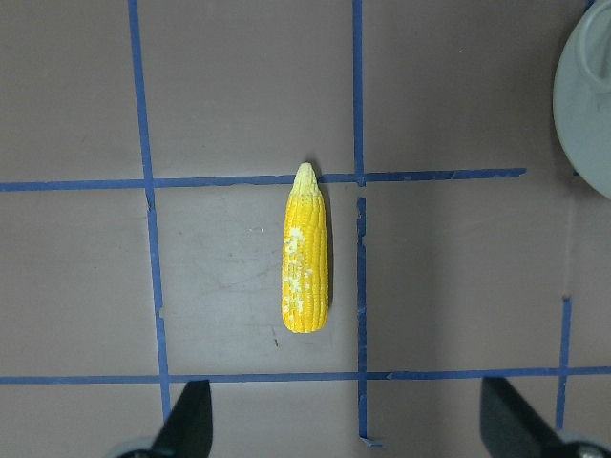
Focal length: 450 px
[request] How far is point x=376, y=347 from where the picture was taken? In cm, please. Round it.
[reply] Estimated at 54 centimeters.
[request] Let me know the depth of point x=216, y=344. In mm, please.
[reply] The depth is 541 millimeters.
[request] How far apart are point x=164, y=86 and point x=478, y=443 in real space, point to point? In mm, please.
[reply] Best guess: 569 millimeters.
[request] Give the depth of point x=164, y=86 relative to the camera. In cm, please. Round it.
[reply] About 48 centimeters.
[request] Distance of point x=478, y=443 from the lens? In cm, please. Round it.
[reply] It's roughly 56 centimeters from the lens.
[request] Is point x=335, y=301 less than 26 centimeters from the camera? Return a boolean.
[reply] false
